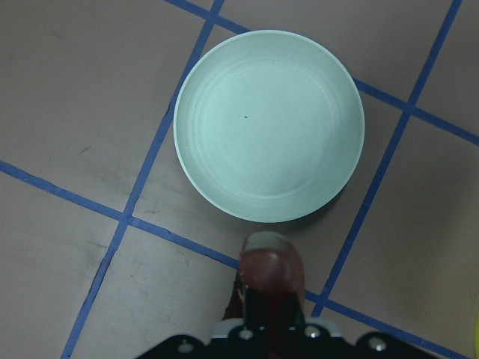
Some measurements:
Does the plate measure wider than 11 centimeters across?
yep
